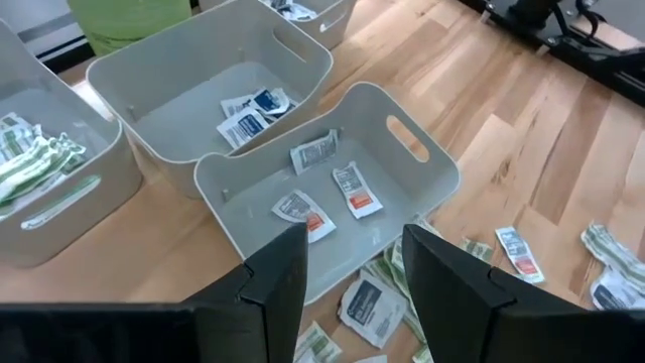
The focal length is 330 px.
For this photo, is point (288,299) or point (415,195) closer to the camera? point (288,299)
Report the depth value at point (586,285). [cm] 33.8 cm
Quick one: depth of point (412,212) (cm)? 33.9 cm
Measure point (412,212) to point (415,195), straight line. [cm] 1.8 cm
